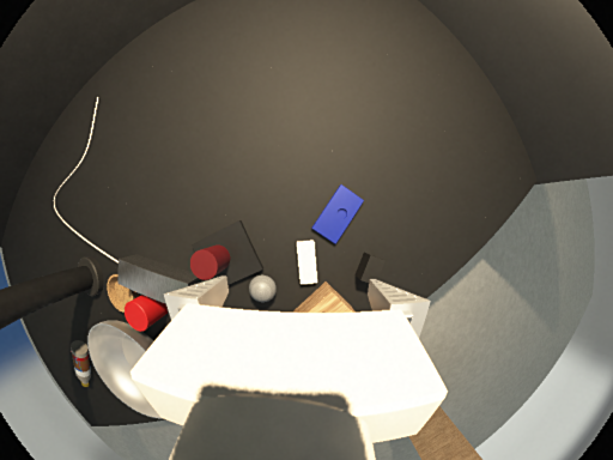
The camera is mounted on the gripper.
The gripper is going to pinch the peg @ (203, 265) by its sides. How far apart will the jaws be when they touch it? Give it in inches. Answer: 1.6
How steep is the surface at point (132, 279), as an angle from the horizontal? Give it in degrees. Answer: 0
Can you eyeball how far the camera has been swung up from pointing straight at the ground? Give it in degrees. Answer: 4
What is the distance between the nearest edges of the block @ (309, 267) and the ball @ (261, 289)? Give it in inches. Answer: 1.5
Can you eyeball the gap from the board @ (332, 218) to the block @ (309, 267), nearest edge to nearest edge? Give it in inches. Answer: 0.6
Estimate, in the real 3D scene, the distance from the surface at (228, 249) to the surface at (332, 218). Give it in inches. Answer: 6.8
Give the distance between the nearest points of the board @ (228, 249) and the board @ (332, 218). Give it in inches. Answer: 3.8
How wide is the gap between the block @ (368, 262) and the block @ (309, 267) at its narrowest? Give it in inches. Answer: 2.6
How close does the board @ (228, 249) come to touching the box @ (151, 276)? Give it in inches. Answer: 0.4
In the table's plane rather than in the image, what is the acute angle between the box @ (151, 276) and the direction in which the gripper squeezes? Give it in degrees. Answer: 11
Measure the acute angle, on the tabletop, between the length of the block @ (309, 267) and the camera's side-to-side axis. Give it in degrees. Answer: 85
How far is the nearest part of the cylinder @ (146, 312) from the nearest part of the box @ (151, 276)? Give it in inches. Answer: 0.3
